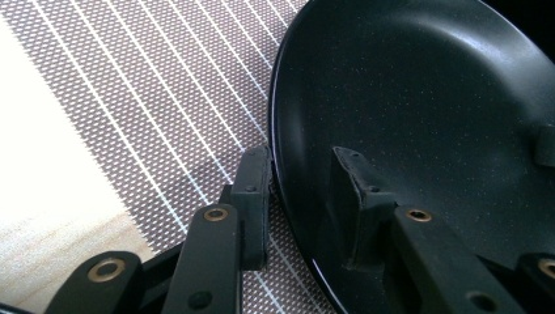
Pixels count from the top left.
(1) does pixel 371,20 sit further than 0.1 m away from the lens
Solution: Yes
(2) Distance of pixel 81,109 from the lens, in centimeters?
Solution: 10.9 cm from the camera.
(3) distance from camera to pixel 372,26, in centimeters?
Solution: Looks like 16.8 cm.
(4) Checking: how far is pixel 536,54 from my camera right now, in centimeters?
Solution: It's 19.0 cm away.
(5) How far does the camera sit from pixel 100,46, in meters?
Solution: Roughly 0.119 m.
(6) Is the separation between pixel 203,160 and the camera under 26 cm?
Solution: Yes
